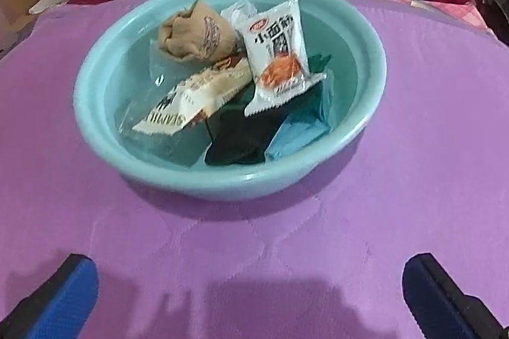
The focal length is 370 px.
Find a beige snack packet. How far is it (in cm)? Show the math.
Pixel: (201, 94)
Endpoints: (182, 81), (204, 119)
Apparent span = √((204 − 182)² + (119 − 81)²) = 44 px
Actual span ≈ 3.9 cm
Depth = focal length × actual span ÷ apparent span = 370 × 3.9 ÷ 44 = 32.8 cm
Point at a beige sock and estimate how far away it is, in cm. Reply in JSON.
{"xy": [194, 34], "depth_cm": 32.9}
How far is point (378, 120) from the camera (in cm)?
35.8
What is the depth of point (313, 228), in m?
0.30
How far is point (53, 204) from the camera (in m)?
0.33
